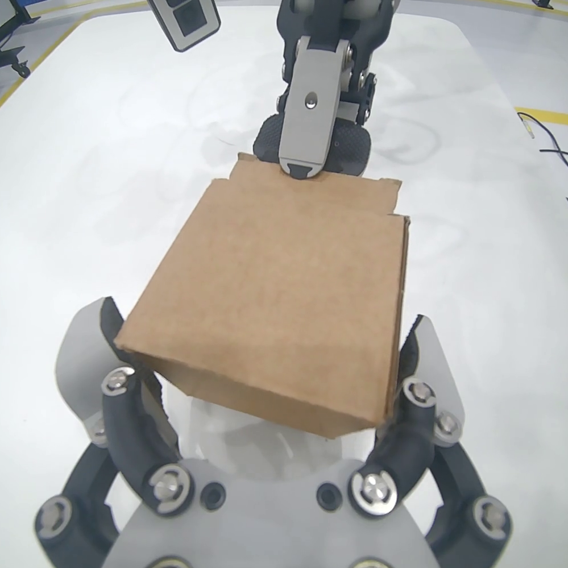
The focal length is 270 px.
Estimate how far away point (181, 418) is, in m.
0.148
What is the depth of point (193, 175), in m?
0.230
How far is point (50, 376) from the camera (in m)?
0.159
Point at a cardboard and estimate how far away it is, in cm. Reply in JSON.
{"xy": [270, 309], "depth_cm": 8.4}
